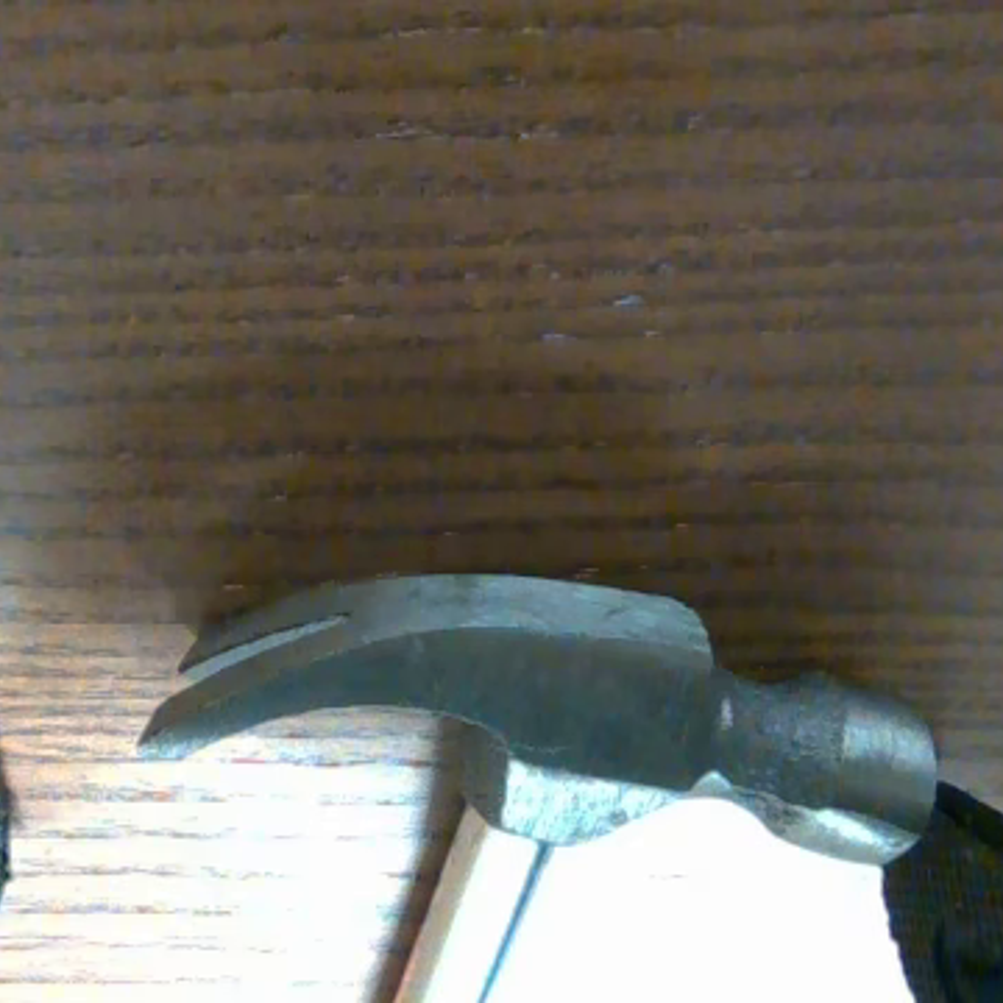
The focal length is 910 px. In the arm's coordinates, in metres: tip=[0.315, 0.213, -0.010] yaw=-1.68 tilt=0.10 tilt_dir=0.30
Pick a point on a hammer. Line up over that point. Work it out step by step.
Hammer: pixel (619, 728)
Spot straight below the gripper: (440, 815)
Gap right in the image ≈ 0.016 m
Gap up in the image ≈ 0.021 m
Image right, in the arm's axes = (cos(yaw), sin(yaw)) = (cos(-1.68), sin(-1.68)) = (-0.109, -0.994)
Image up, in the arm's axes = (-sin(yaw), cos(yaw)) = (0.994, -0.109)
Move = gap right × image right + gap up × image up = 0.016 × (-0.109, -0.994) + 0.021 × (0.994, -0.109) = (0.019, -0.018) m
New position = tip + move = (0.315, 0.213) + (0.019, -0.018) = (0.334, 0.195) m
Distance to move = √(0.019² + (-0.018)²) = 0.026 m
Already lined up (within 0.02 m)? 0.026 ≥ 0.02, so no
